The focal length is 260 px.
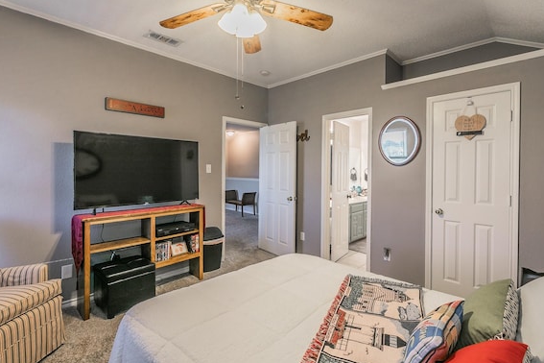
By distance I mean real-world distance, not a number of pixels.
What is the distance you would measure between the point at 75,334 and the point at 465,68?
4280 millimetres

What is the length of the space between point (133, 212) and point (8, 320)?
1.20 m

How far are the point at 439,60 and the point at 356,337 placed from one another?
3.37 metres

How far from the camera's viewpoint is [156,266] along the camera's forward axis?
290cm

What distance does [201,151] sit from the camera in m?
3.63

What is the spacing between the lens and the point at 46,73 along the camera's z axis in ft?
8.24

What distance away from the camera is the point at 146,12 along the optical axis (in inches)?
94.4

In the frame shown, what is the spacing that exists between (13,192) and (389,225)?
12.5ft

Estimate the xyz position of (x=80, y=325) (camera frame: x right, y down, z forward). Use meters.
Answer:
(-1.68, 1.25, 2.39)

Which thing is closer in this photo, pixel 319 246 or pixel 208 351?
pixel 208 351

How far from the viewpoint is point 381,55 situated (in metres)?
3.09

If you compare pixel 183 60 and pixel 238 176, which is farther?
pixel 238 176

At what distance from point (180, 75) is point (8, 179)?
80.4 inches

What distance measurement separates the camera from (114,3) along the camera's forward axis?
226 centimetres

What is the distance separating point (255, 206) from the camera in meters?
7.69

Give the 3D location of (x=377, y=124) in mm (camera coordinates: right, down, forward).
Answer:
(1315, -712, 3174)

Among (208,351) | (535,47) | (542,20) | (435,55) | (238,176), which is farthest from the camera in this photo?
(238,176)

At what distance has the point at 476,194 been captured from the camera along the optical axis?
2522 millimetres

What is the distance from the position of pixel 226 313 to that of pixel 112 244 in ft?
6.19

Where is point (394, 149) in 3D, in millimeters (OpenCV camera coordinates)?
(1467, -386, 3050)

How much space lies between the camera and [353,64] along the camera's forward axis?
132 inches

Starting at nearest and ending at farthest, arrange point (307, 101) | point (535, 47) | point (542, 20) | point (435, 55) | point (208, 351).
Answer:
point (208, 351) < point (542, 20) < point (535, 47) < point (435, 55) < point (307, 101)

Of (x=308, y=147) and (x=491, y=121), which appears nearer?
(x=491, y=121)
